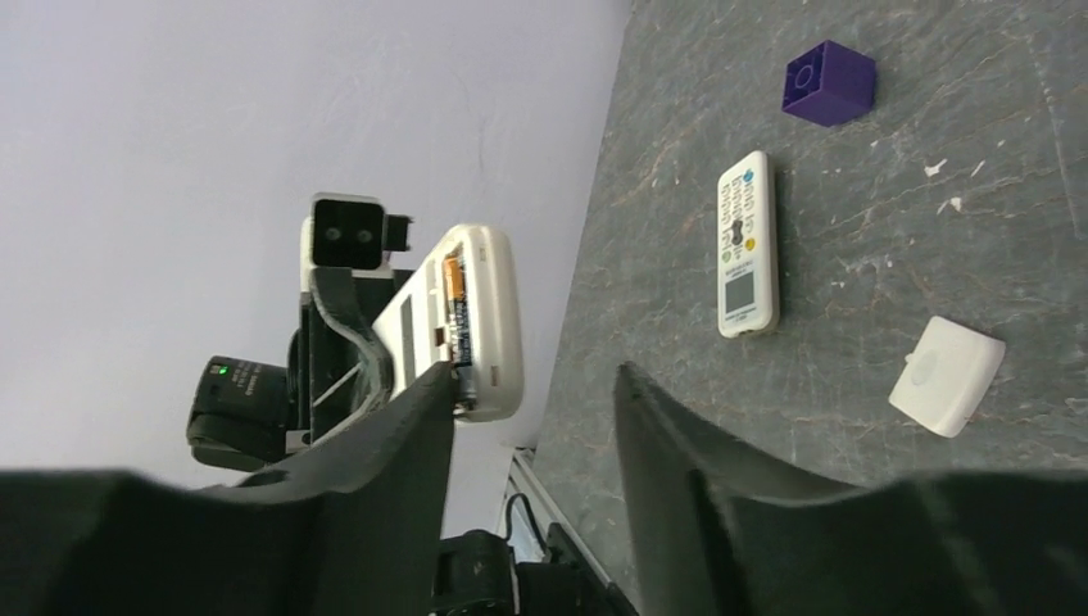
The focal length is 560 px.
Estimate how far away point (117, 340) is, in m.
0.679
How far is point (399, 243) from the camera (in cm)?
34.4
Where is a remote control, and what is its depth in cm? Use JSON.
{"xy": [746, 243], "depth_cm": 38.0}
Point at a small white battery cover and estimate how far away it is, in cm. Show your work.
Position in the image: (957, 356)
Endpoints: (921, 424), (968, 330)
Apparent size = √((968 - 921)² + (424 - 330)²) = 105 px
Actual size ≈ 4.8 cm
Depth = focal length × actual size / apparent size = 560 × 4.8 / 105 = 25.6 cm
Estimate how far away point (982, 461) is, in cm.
23.7
